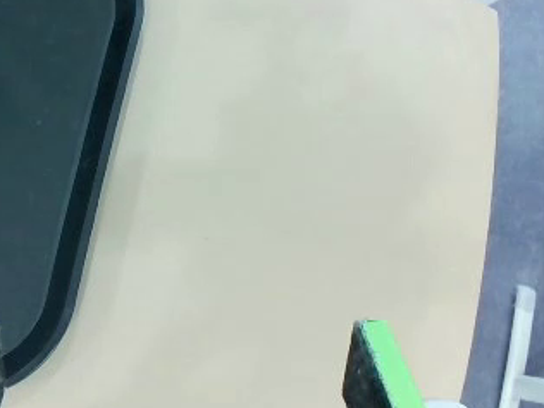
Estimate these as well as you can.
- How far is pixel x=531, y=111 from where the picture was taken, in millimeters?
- 1456 mm
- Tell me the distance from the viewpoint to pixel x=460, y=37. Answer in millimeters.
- 413 mm
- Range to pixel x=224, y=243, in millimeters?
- 338 mm
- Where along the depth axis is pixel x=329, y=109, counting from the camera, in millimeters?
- 369 mm
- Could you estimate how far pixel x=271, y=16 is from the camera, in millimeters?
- 361 mm
